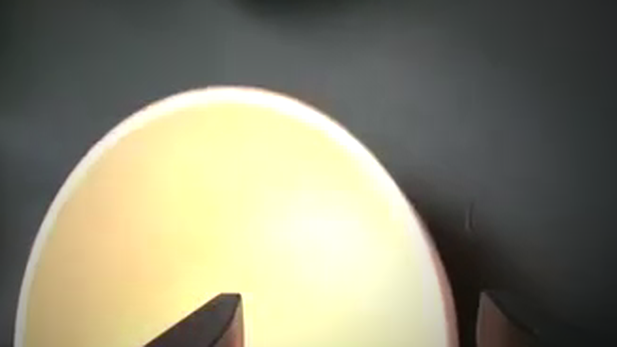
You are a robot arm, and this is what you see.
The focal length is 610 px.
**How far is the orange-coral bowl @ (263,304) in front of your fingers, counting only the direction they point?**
4.4in

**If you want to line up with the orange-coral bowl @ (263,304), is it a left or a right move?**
left

